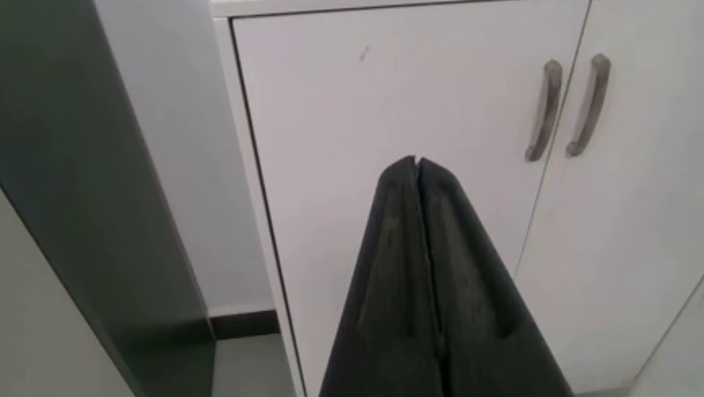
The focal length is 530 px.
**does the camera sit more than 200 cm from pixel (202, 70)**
No.

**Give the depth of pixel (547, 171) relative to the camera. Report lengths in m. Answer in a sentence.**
The camera sees pixel (547, 171) at a depth of 0.481 m.

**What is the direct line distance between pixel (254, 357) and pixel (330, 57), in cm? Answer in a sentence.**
The real-world distance between pixel (254, 357) and pixel (330, 57) is approximately 77.3 cm.

